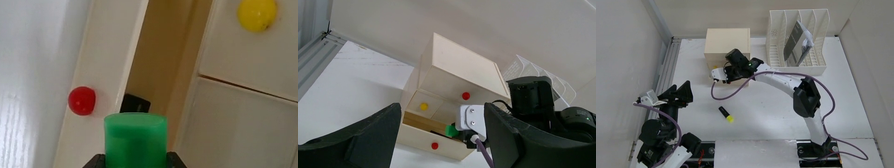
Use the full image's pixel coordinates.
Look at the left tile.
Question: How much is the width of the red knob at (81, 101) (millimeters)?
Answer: 17 mm

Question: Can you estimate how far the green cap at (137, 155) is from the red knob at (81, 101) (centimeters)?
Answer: ~9.3 cm

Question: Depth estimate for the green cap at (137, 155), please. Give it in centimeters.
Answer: Around 12.7 cm.

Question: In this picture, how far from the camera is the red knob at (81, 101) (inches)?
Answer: 8.2 in, roughly.

